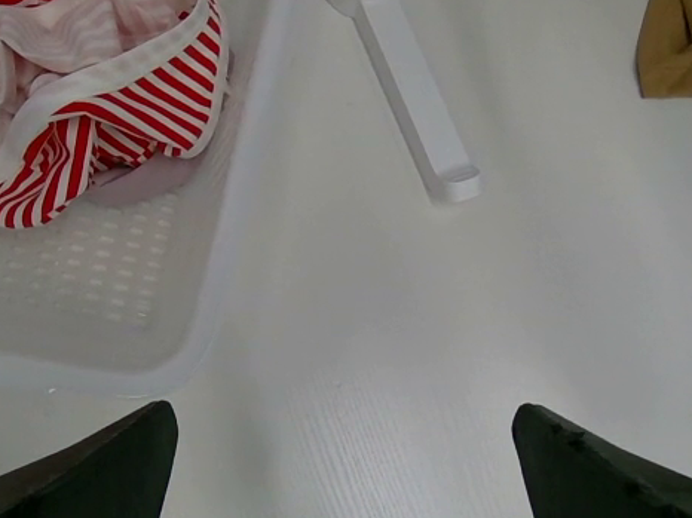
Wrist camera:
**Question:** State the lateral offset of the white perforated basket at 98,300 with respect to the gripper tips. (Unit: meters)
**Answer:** 0.158 m to the left

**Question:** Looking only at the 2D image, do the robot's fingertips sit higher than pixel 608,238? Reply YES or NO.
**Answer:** NO

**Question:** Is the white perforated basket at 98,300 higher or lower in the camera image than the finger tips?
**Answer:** higher

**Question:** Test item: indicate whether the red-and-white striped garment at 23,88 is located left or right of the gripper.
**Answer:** left

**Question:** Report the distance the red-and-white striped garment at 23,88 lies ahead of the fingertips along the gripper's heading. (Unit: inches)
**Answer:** 7.0 in

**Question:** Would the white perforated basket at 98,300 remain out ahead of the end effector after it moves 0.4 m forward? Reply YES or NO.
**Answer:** NO

